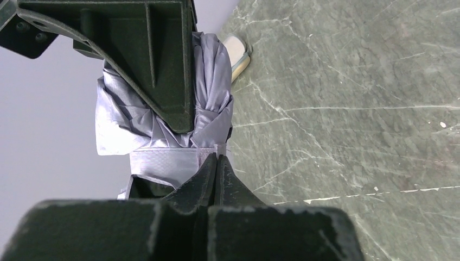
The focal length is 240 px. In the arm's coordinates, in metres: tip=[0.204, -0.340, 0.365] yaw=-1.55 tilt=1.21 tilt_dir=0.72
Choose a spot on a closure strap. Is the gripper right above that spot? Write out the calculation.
Closure strap: pixel (163, 163)
Spot straight below the gripper: (439, 135)
Error right in the image ≈ -0.014 m
Error up in the image ≈ -0.003 m
Image right, in the arm's axes = (cos(yaw), sin(yaw)) = (cos(-1.55), sin(-1.55)) = (0.021, -1.000)
Image up, in the arm's axes = (-sin(yaw), cos(yaw)) = (1.000, 0.021)
Move = error right · image right + error up · image up = -0.014 · (0.021, -1.000) + (-0.003) · (1.000, 0.021) = (-0.003, 0.014) m
Goal = tip + move = (0.204, -0.340) + (-0.003, 0.014) = (0.201, -0.326) m
Length of the move = √((-0.003)² + 0.014²) = 0.014 m
Lined up (within 0.02 m)? 0.014 < 0.02, so yes
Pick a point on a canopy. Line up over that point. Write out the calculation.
Canopy: pixel (214, 81)
Spot straight below the gripper: (439, 135)
Error right in the image ≈ -0.012 m
Error up in the image ≈ 0.050 m
Image right, in the arm's axes = (cos(yaw), sin(yaw)) = (cos(-1.55), sin(-1.55)) = (0.021, -1.000)
Image up, in the arm's axes = (-sin(yaw), cos(yaw)) = (1.000, 0.021)
Move = error right · image right + error up · image up = -0.012 · (0.021, -1.000) + 0.050 · (1.000, 0.021) = (0.050, 0.013) m
Goal = tip + move = (0.204, -0.340) + (0.050, 0.013) = (0.254, -0.327) m
Length of the move = √(0.050² + 0.013²) = 0.052 m
Lined up before moving (within 0.02 m)? 0.052 ≥ 0.02, so no
